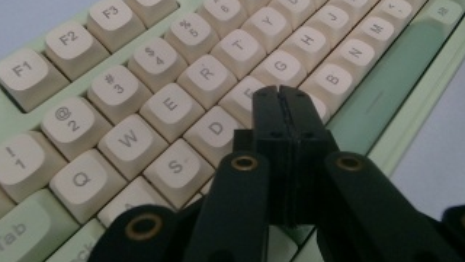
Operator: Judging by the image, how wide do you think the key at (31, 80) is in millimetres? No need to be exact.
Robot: 16 mm
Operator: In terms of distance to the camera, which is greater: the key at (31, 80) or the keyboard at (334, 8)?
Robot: the keyboard
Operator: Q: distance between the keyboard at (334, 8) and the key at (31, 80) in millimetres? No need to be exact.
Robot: 130 mm
